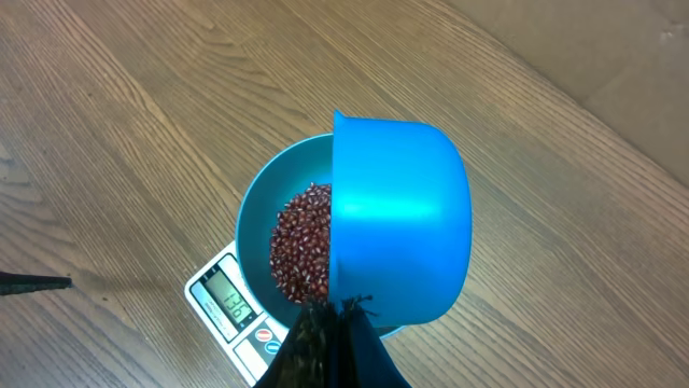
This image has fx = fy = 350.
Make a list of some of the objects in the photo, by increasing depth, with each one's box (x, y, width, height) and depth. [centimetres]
- teal bowl: [236, 134, 98, 194], 31.4 cm
- red bean: [269, 183, 63, 121], 31.5 cm
- white digital kitchen scale: [184, 241, 105, 146], 34.1 cm

